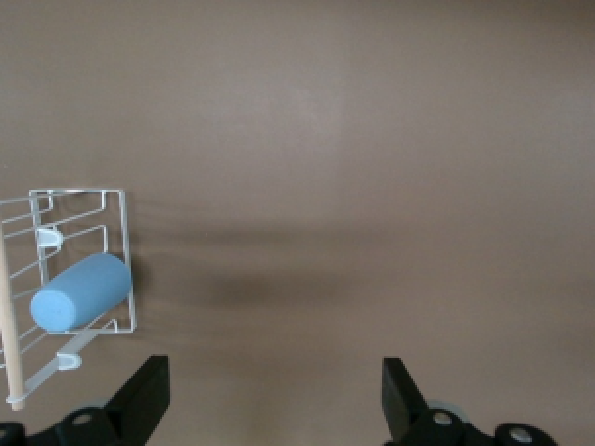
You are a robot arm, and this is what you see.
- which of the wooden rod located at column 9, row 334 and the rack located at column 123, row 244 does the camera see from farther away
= rack
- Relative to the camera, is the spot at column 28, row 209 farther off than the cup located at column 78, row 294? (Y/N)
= Y
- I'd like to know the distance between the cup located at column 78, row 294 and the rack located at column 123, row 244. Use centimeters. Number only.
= 13.9
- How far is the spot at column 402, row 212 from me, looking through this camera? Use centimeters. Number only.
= 55.9
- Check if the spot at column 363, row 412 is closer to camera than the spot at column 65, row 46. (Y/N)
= N
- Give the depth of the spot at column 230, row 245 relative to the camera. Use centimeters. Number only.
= 55.8
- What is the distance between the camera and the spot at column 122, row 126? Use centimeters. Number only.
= 51.5
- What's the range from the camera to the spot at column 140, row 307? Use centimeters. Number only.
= 57.2
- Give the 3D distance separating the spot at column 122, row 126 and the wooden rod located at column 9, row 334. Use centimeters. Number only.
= 29.7
